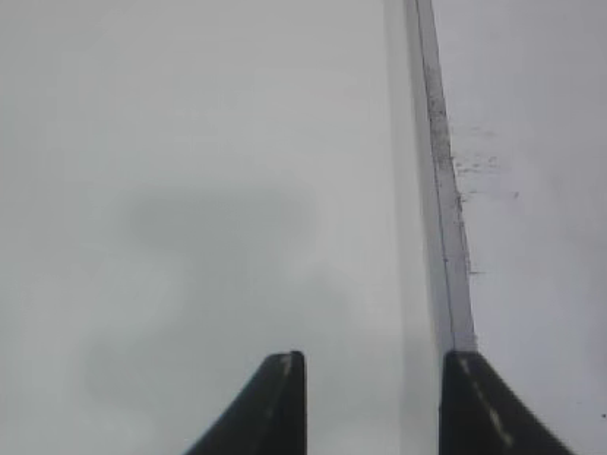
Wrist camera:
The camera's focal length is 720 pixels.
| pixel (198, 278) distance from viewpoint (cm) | 37.1 |
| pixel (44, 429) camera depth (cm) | 32.8 |
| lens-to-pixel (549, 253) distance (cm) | 36.2 |
